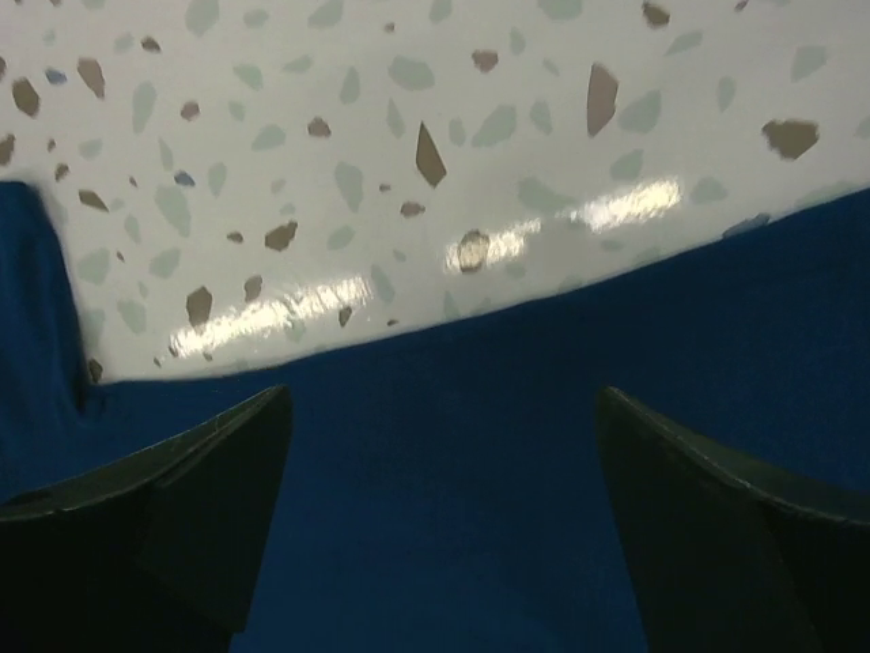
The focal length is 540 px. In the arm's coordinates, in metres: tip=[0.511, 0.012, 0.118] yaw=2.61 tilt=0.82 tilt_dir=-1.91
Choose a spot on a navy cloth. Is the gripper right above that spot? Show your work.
Navy cloth: at (442, 523)
Where the gripper would land: (485, 360)
Gap right in the image ≈ -0.021 m
Gap up in the image ≈ -0.079 m
Image right, in the arm's axes = (cos(yaw), sin(yaw)) = (cos(2.61), sin(2.61)) = (-0.862, 0.507)
Image up, in the arm's axes = (-sin(yaw), cos(yaw)) = (-0.507, -0.862)
Move = gap right × image right + gap up × image up = -0.021 × (-0.862, 0.507) + (-0.079) × (-0.507, -0.862) = (0.058, 0.057) m
New position = tip + move = (0.511, 0.012) + (0.058, 0.057) = (0.569, 0.069) m
Distance to move = √(0.058² + 0.057²) = 0.081 m
Lined up (within 0.02 m)? 0.081 ≥ 0.02, so no
